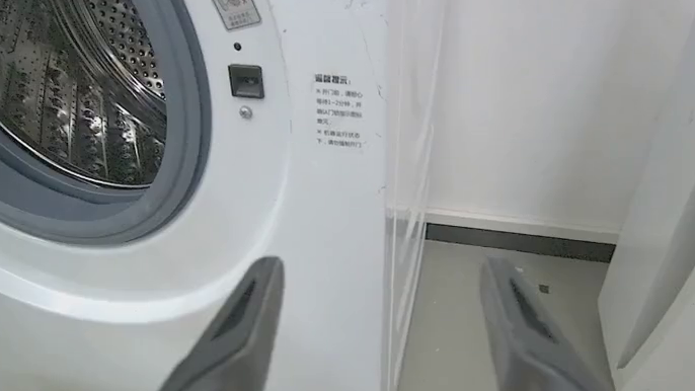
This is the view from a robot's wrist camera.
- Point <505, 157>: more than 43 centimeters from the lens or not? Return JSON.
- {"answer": true}
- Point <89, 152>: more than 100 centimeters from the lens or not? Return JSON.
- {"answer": false}
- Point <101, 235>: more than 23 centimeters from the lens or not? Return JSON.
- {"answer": true}
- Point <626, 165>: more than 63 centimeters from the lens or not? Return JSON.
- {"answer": true}
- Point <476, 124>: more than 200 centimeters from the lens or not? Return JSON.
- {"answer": false}
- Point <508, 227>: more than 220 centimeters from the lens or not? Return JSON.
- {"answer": false}
